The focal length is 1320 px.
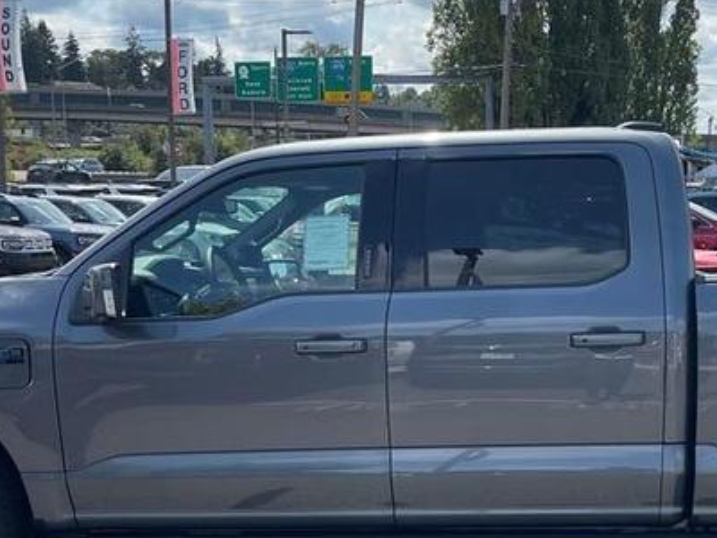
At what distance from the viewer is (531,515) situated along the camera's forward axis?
493 centimetres

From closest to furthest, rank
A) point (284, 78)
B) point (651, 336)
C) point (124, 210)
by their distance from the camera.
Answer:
1. point (651, 336)
2. point (124, 210)
3. point (284, 78)

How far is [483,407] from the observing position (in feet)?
16.0

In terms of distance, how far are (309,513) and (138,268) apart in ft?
3.80

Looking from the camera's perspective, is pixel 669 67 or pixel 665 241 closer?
pixel 665 241

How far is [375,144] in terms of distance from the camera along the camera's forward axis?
512 cm

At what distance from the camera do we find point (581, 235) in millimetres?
4974

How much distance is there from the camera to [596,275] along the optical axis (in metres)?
4.89

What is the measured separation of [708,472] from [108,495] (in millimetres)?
2322

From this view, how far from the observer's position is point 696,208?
23.4 metres

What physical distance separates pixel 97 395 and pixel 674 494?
7.35 ft

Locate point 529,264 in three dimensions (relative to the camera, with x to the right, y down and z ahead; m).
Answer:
(0.65, -0.02, 4.98)

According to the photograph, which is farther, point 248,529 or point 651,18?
point 651,18

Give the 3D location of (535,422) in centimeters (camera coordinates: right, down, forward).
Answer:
(65, 57, 484)

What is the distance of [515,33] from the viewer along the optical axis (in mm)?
44758

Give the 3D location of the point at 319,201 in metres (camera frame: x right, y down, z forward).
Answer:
(-0.14, -0.26, 5.22)

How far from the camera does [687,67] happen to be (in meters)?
48.0

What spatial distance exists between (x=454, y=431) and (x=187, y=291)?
46.6 inches

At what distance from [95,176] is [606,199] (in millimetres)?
59948

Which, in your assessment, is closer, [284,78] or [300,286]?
[300,286]

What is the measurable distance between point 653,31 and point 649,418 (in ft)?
145

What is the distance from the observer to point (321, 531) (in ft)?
16.8

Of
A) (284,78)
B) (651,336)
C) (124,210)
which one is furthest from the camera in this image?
(284,78)
